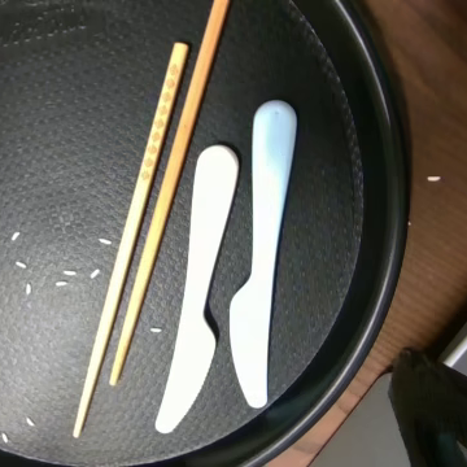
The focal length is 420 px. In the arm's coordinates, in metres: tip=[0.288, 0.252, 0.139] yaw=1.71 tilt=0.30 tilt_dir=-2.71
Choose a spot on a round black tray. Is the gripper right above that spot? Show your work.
Round black tray: pixel (380, 155)
Going straight down, the gripper lands at: (205, 259)
Gap right in the image ≈ 0.088 m
Gap up in the image ≈ 0.056 m
Image right, in the arm's axes = (cos(yaw), sin(yaw)) = (cos(1.71), sin(1.71)) = (-0.139, 0.990)
Image up, in the arm's axes = (-sin(yaw), cos(yaw)) = (-0.990, -0.139)
Move = gap right × image right + gap up × image up = 0.088 × (-0.139, 0.990) + 0.056 × (-0.990, -0.139) = (-0.068, 0.079) m
Target = tip + move = (0.288, 0.252) + (-0.068, 0.079) = (0.220, 0.331) m
Distance to move = √((-0.068)² + 0.079²) = 0.104 m
Lined up (within 0.02 m)? 0.104 ≥ 0.02, so no
